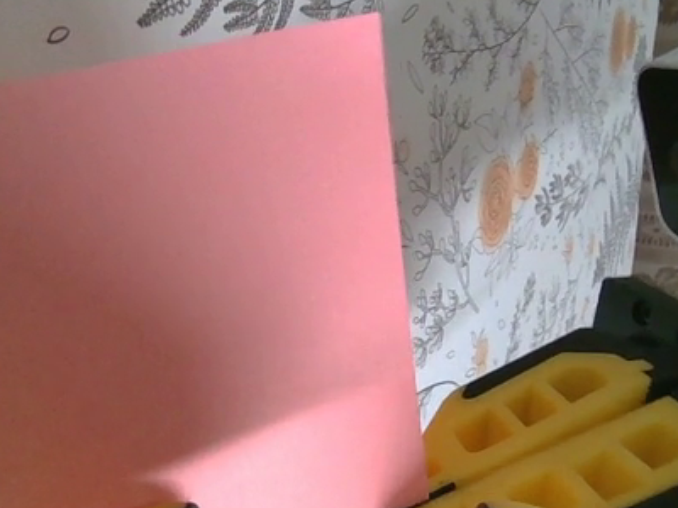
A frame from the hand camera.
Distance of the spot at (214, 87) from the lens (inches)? about 3.3 in
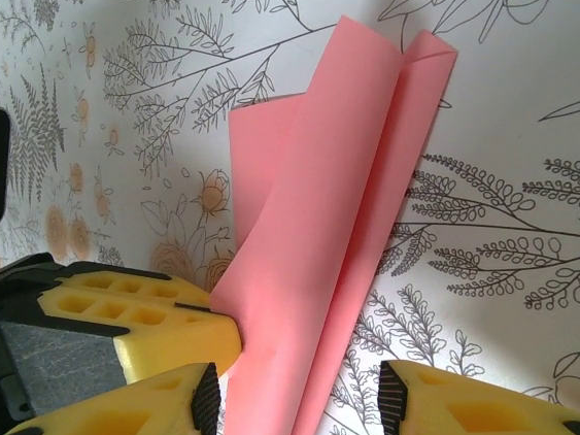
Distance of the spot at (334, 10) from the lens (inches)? about 4.8 in
